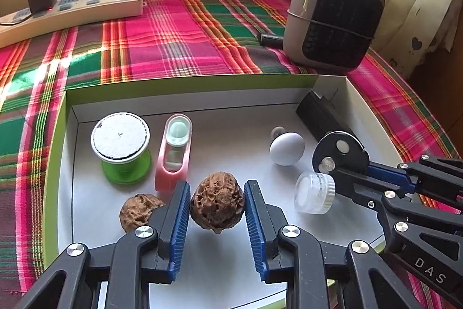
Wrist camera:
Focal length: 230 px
teleop here, will the walnut at <219, 201> fit between the pads at 0.54 in open? Answer yes or no.

No

Edge to edge, how wide is the pink clip at <173, 158>? In inches, please. Tell me briefly.

I'd estimate 0.7 in.

Depth estimate for the power strip at <121, 2>, please. In inches, please. Tell me briefly.

I'd say 10.1 in.

